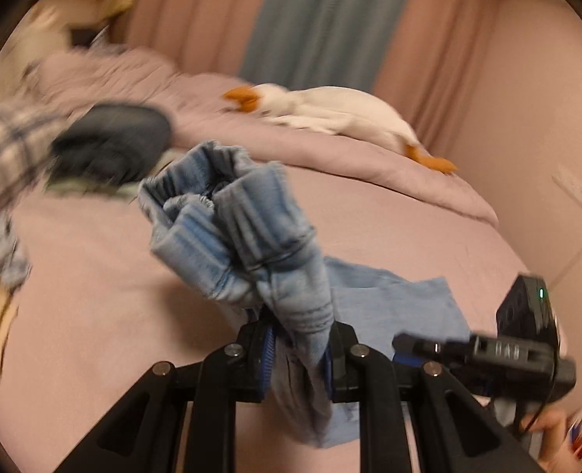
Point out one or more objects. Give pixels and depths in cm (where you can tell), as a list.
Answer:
- white plush goose [338, 113]: 66.4 cm
- plaid pillow [11, 145]
- light blue jeans [241, 239]: 8.7 cm

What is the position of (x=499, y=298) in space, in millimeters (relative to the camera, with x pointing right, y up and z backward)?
(450, -131, -356)

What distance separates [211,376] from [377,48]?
1498 millimetres

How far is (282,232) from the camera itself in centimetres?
8.4

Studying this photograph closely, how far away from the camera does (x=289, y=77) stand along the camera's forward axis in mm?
1064

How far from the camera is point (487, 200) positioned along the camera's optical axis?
103.0cm

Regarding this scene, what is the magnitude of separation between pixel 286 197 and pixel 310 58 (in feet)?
4.191

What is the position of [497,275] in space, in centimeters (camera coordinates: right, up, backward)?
(51.9, -9.5, -42.5)

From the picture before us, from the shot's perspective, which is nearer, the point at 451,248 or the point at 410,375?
the point at 410,375

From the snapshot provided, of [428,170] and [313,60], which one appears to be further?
[313,60]

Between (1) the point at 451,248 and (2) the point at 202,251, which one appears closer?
(2) the point at 202,251

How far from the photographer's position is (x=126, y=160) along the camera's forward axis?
292 millimetres

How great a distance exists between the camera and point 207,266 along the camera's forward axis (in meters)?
0.091

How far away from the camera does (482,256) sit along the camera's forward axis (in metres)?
0.479

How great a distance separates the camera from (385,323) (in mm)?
244

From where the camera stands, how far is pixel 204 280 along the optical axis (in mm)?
91

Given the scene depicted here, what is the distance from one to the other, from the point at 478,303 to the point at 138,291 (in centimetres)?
52.7

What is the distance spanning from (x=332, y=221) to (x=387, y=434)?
0.382 metres
